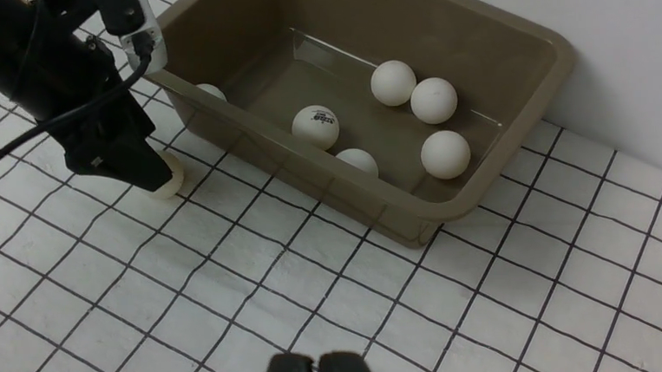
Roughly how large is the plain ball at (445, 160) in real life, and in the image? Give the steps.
Actual span ~ 4.0 cm
Edges: (445, 130), (445, 179)
Apparent span = 179 - 130 = 49 px
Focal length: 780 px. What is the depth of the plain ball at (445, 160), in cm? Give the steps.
Distance = focal length * actual span / apparent span = 780 * 4.0 / 49 = 63.7 cm
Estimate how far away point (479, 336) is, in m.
0.58
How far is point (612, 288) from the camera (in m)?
0.60
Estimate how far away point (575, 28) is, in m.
0.64
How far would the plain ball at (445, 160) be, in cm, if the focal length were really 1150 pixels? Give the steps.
Distance = focal length * actual span / apparent span = 1150 * 4.0 / 49 = 93.9 cm
